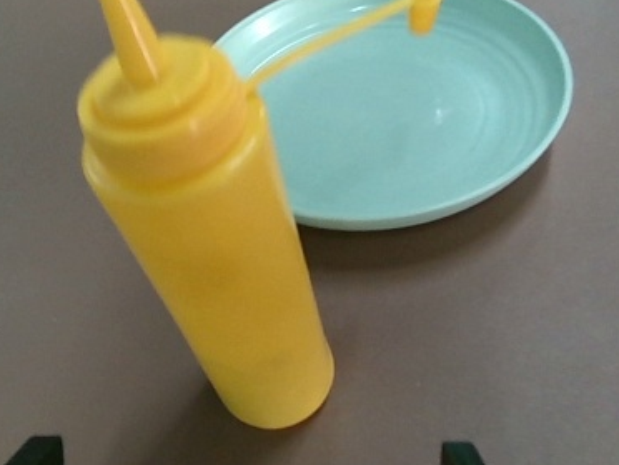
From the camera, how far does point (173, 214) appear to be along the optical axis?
0.477 feet

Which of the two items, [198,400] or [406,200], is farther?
[406,200]

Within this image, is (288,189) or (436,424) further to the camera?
(288,189)

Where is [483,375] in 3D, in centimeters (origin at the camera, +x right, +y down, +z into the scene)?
(6.6, 5.5, 24.8)

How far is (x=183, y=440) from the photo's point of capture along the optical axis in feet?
0.810

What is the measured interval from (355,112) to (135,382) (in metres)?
0.178

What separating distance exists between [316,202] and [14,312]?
0.150 m

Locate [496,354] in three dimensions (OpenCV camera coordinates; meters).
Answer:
(0.073, 0.047, 0.252)

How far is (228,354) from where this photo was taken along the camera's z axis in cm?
19.8

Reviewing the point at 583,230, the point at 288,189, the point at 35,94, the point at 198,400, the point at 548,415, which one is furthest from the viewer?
the point at 35,94

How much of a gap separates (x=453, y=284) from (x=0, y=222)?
23.4 cm

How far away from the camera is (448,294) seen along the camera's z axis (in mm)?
272

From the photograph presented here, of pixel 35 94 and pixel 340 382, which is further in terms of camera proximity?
pixel 35 94

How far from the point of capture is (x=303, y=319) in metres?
0.203

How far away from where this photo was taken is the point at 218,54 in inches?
5.64

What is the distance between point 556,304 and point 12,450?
0.740 ft

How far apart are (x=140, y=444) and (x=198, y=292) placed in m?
0.108

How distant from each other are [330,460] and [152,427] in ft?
0.235

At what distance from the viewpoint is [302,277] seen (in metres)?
0.192

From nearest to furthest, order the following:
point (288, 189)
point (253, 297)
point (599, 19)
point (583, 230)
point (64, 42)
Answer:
point (253, 297) → point (583, 230) → point (288, 189) → point (599, 19) → point (64, 42)

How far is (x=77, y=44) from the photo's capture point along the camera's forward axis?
17.31 inches

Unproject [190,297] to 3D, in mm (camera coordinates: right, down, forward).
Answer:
(-32, 17, 173)

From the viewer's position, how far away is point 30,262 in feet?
1.036
